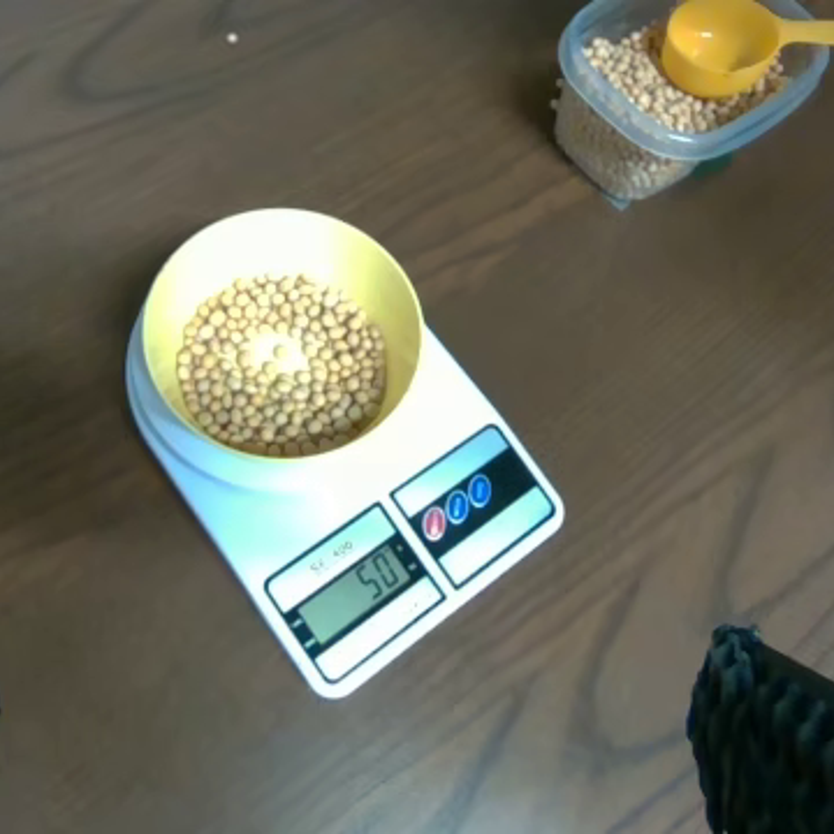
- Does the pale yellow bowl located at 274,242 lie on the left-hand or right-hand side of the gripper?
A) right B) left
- B) left
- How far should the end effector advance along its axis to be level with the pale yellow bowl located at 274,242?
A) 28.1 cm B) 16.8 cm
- A) 28.1 cm
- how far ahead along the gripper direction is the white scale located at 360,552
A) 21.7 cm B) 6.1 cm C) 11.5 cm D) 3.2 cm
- A) 21.7 cm
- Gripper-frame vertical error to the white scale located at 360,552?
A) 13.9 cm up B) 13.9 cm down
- B) 13.9 cm down
